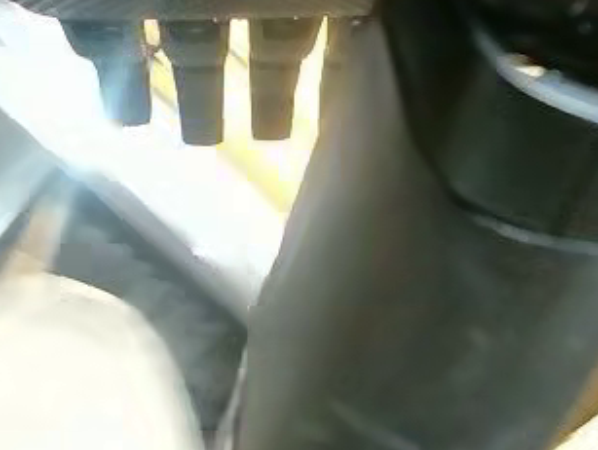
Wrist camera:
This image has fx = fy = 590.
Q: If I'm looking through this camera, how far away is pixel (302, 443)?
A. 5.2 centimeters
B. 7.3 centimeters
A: B. 7.3 centimeters
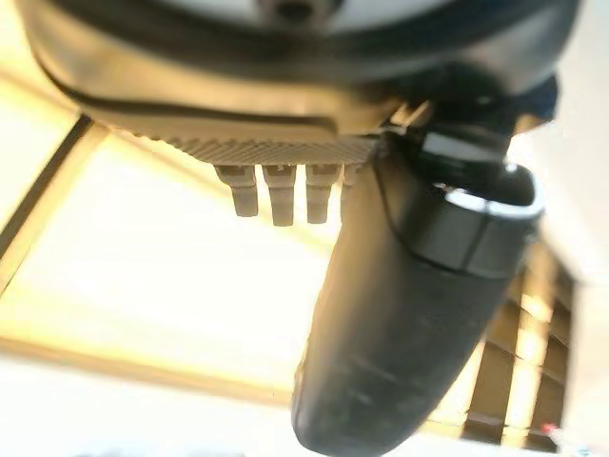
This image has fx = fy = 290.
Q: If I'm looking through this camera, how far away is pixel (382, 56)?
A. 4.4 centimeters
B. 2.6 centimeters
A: A. 4.4 centimeters
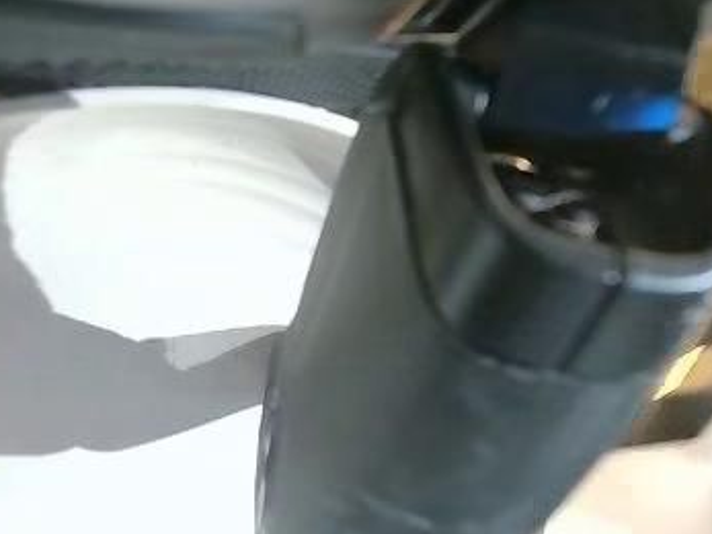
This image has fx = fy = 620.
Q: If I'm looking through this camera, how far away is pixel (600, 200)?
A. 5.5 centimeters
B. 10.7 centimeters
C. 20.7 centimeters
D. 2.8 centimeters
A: A. 5.5 centimeters
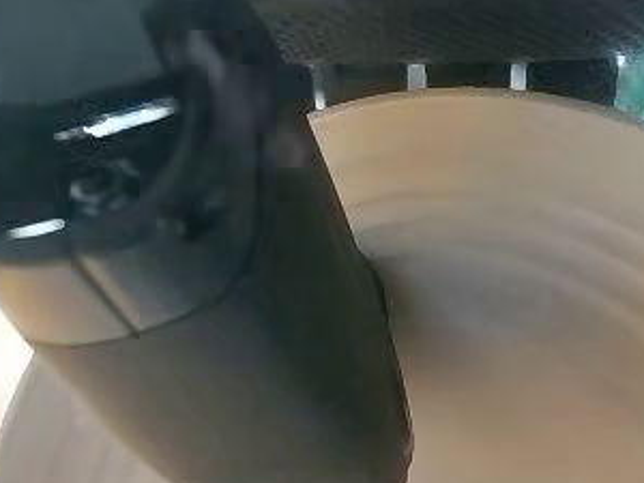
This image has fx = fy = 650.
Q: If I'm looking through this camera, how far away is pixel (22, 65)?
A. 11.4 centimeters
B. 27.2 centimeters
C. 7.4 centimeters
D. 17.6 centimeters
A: C. 7.4 centimeters
